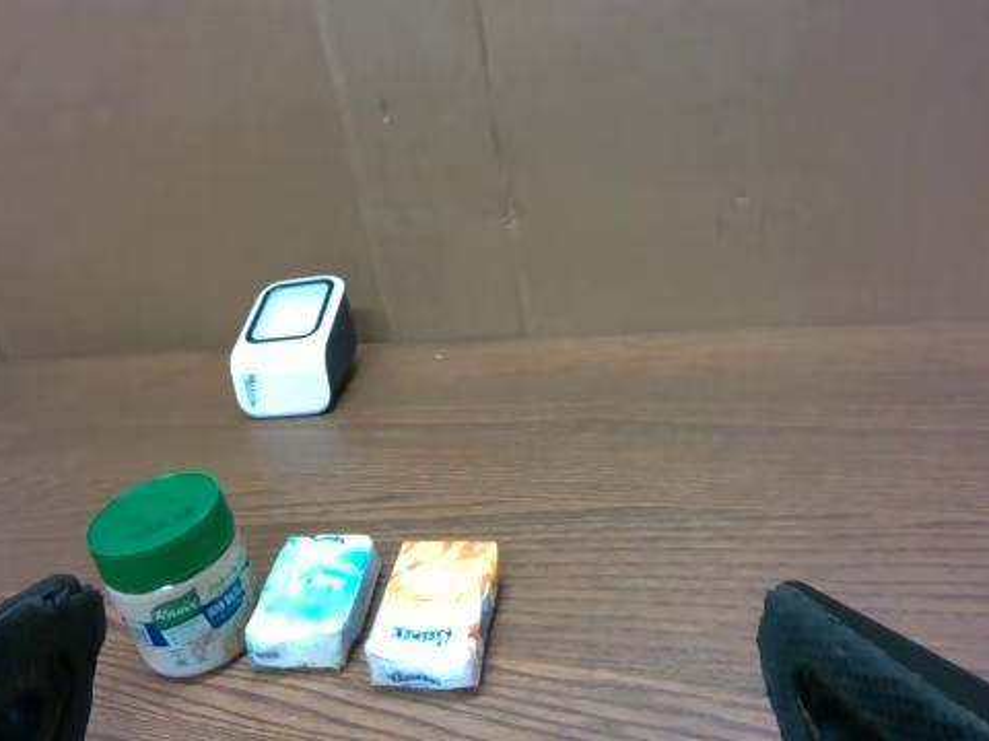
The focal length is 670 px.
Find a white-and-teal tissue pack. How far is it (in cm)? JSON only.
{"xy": [305, 626], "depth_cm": 32.3}
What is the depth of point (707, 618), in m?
0.32
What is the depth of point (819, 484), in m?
0.39
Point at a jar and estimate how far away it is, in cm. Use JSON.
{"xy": [167, 548], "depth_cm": 30.6}
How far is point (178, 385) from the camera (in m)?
0.71
